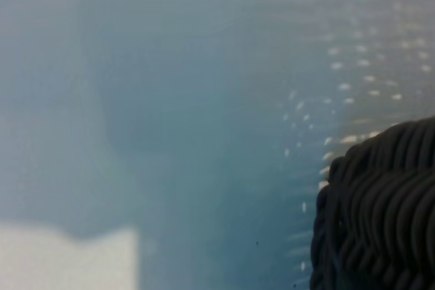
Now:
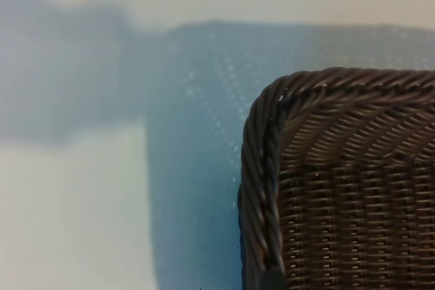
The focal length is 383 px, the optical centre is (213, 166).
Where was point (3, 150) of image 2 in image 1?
out of view
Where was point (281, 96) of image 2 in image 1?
moved
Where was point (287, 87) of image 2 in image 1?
moved
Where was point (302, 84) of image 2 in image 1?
moved
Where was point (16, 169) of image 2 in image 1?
out of view
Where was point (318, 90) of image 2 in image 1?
moved
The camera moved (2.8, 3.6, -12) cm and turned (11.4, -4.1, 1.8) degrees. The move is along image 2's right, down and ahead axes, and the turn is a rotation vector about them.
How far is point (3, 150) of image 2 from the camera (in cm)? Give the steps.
Match in image 1: out of view, so can't triangulate
Estimated depth ≈ 15.4 cm
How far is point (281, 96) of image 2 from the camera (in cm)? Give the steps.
Match in image 1: it moved, so can't triangulate
Estimated depth ≈ 12.7 cm
